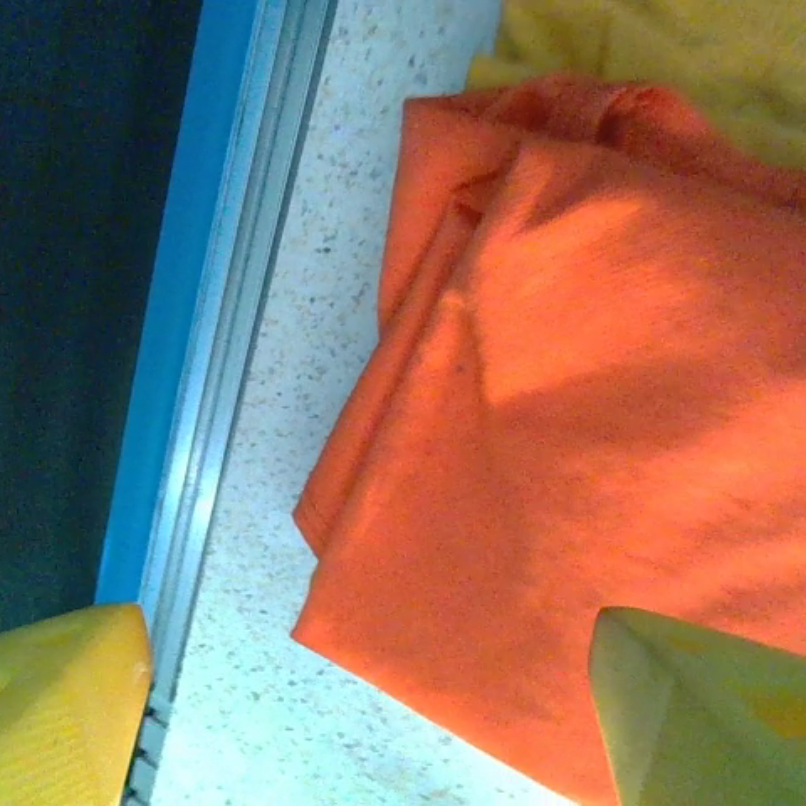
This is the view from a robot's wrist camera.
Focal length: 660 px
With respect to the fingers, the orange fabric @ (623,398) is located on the right.
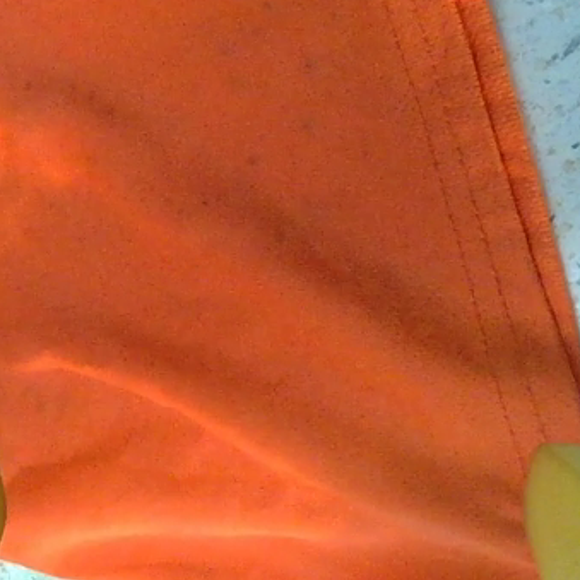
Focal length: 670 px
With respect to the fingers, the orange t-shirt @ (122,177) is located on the left.
